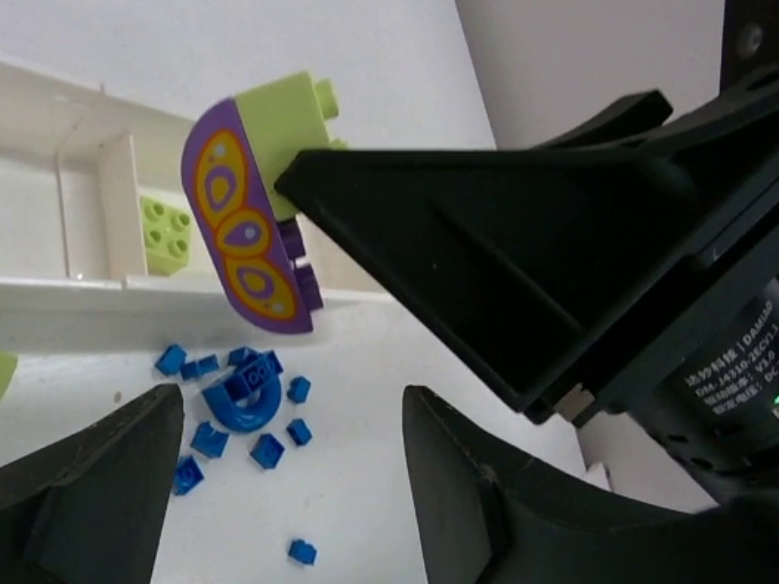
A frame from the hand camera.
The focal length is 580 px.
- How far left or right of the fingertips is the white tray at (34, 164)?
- My estimate is 14.1 cm left.
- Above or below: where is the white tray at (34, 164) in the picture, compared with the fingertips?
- The white tray at (34, 164) appears above the fingertips in the picture.
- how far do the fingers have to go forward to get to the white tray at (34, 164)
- 17.2 cm from the fingertips.
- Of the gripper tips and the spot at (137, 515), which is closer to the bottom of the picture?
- The spot at (137, 515) is nearer the bottom of the picture than the gripper tips.
